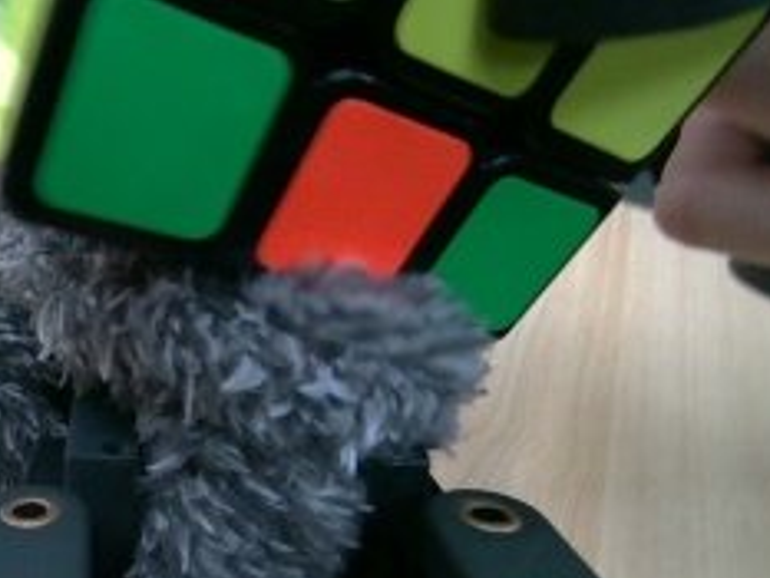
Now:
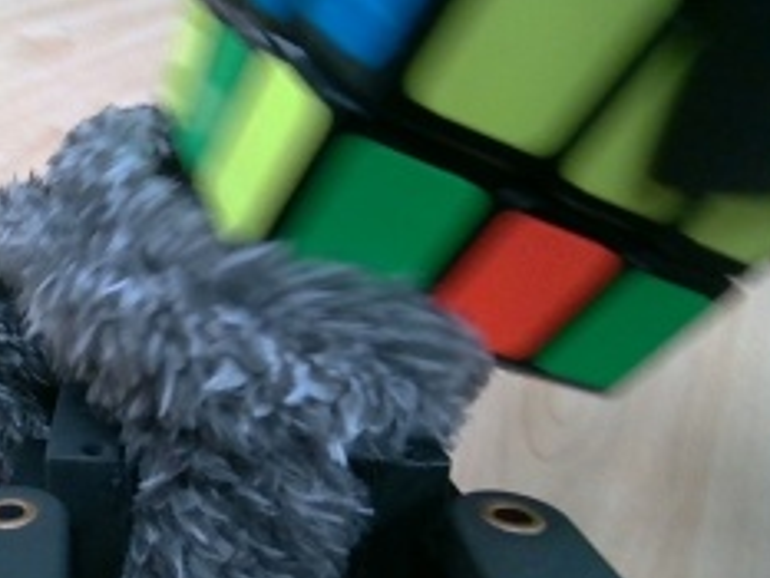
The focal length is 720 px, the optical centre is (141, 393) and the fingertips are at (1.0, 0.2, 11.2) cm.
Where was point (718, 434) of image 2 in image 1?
[613, 396]
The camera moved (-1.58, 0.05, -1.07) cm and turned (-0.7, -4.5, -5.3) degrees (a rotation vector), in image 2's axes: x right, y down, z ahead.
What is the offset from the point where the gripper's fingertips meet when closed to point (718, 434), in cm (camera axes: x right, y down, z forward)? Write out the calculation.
Match in image 1: (613, 396)
Lens distortion: small
Without the rotation = (613, 396) rotated by (0.7, 4.5, 5.3) degrees = (696, 436)
Shift in x = 696 - 718 = -22 px
Pixels from centre = 696 - 141 = 555 px
Depth = (focal length * move right - pixels from centre * move ahead) / shift = (720 * (-1.58) - 555 * (-1.07)) / (-22) = (-1137.6 - (-593.85)) / (-22) = -543.75 / (-22) = 24.7 cm
Right of the camera: about 20.0 cm
Down from the camera: about 1.4 cm
From the fingertips = (right, down, depth) - fingertips = (20.0, 1.4, 24.7) - (1.0, 0.2, 11.2) = (19.0, 1.2, 13.5) cm
Would closing now pinch that exact spot? no
